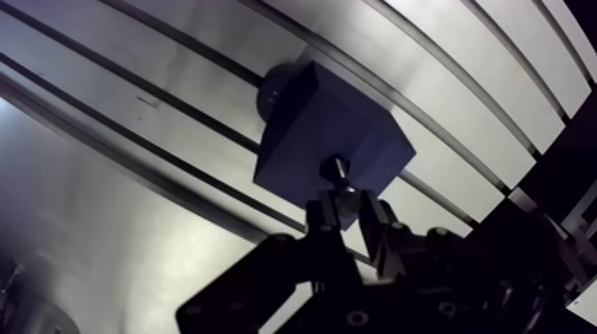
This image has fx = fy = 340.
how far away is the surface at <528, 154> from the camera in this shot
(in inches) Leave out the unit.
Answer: 10.8
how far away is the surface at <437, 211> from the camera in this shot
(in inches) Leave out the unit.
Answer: 12.2
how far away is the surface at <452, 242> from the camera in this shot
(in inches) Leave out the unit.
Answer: 4.8
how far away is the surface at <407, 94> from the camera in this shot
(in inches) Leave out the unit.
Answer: 10.0
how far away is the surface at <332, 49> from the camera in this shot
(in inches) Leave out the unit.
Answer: 9.6
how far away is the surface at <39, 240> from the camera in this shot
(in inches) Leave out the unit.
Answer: 13.3
